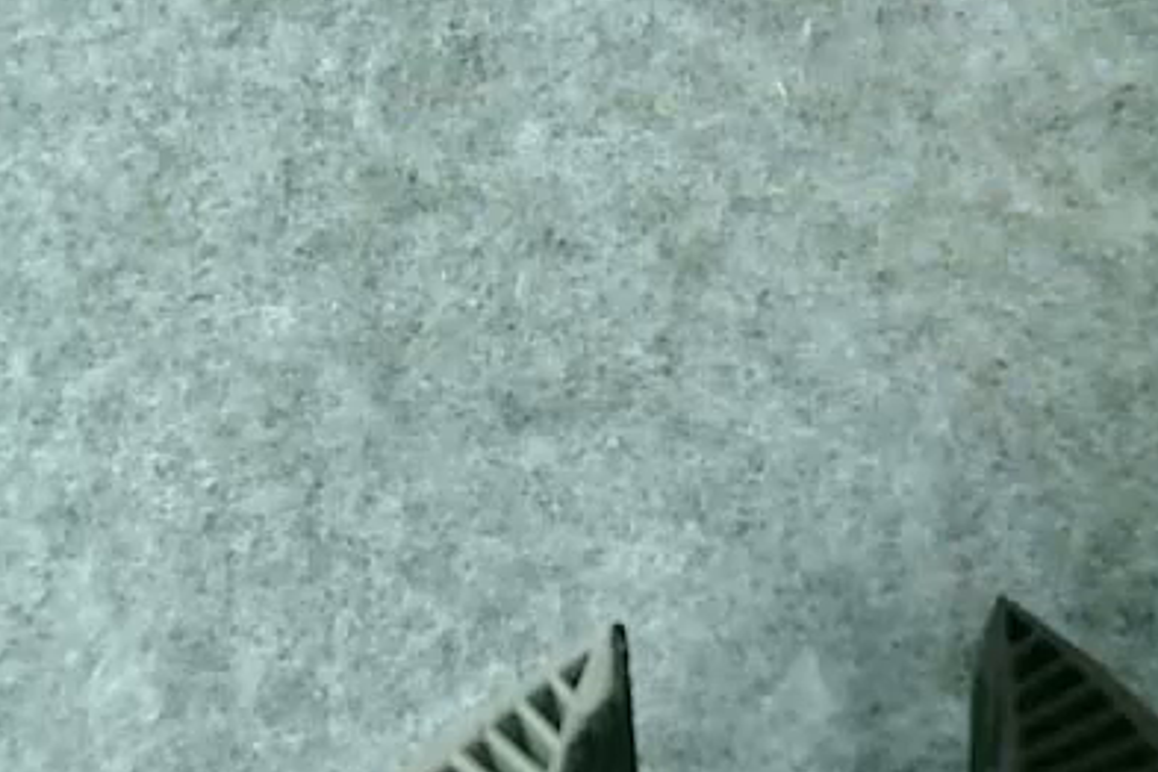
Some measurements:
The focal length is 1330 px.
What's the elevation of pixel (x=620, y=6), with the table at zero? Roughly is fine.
0cm
